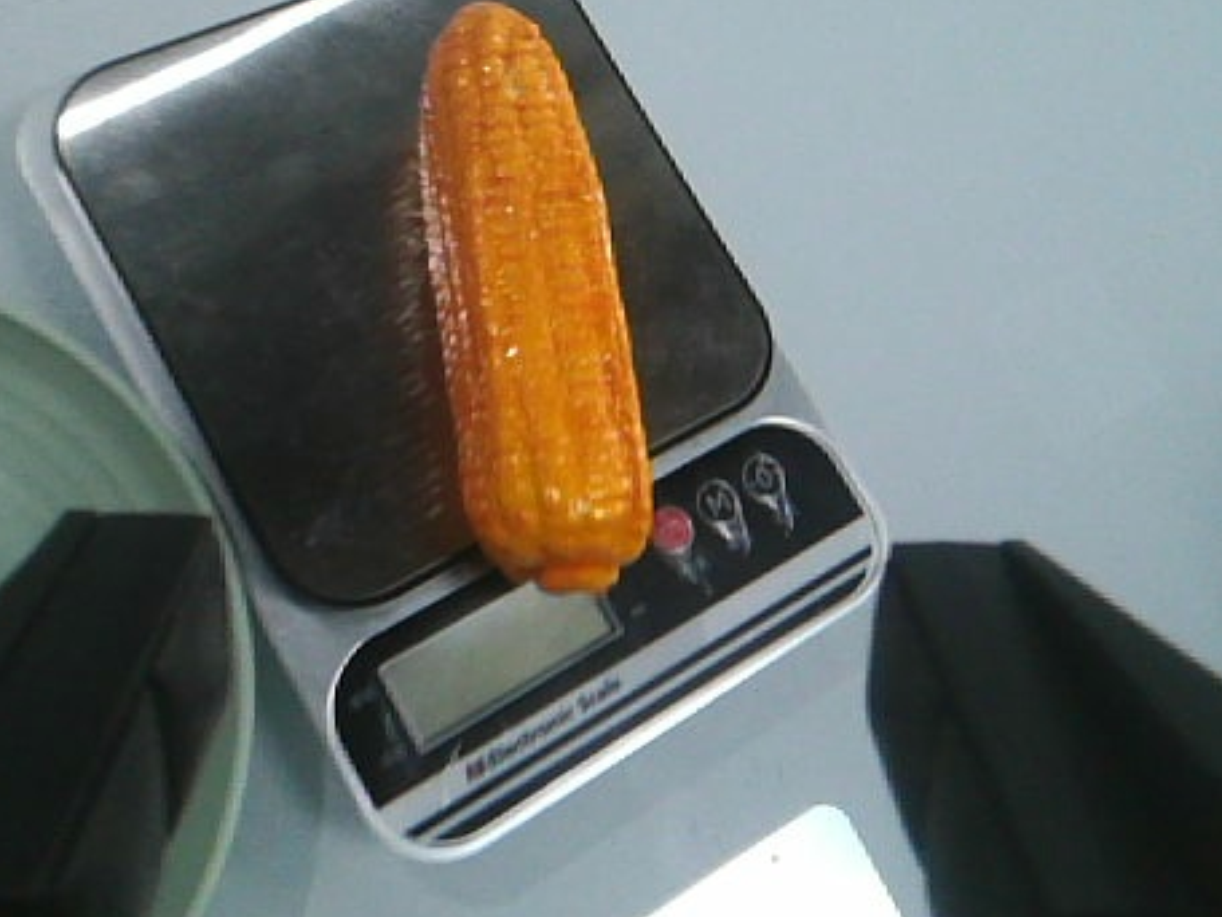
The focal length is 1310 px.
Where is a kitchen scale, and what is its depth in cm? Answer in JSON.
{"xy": [221, 175], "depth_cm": 30.2}
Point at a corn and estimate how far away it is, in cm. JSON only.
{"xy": [553, 457], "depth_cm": 26.0}
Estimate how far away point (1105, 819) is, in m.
0.080
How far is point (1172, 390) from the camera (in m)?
0.397
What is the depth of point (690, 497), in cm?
32.1
